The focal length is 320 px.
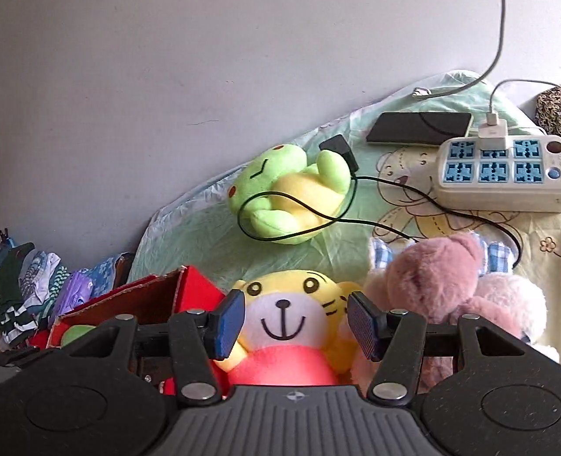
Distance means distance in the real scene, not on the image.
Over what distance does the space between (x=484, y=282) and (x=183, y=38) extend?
0.575m

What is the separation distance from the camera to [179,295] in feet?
0.941

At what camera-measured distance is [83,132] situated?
61.7 cm

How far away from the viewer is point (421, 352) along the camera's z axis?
7.1 centimetres

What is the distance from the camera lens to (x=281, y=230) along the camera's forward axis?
1.278 ft

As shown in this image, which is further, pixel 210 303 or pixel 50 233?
pixel 50 233

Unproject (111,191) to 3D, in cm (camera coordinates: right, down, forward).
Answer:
(-42.4, -8.6, 73.6)

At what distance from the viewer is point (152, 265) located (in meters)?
0.619

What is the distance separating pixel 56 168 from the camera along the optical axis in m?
0.681

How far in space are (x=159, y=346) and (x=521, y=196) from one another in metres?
0.344

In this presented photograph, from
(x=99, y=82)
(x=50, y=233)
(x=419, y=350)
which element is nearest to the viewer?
(x=419, y=350)

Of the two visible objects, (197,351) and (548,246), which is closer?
(197,351)

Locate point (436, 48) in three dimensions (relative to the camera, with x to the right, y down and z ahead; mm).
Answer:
(285, -331, 487)

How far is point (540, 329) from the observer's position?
18.0cm

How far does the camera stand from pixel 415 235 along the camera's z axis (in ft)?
1.152

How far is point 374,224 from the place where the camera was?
37.2 centimetres

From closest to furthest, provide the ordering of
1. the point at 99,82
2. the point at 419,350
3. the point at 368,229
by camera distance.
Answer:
the point at 419,350 < the point at 368,229 < the point at 99,82

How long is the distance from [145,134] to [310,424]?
27.06 inches

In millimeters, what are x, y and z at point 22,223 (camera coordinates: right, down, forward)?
(-840, -5, 816)

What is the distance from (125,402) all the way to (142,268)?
642 mm

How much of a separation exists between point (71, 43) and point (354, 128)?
58.0cm

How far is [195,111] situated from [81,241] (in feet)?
1.912

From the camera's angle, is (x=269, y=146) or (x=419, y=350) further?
(x=269, y=146)
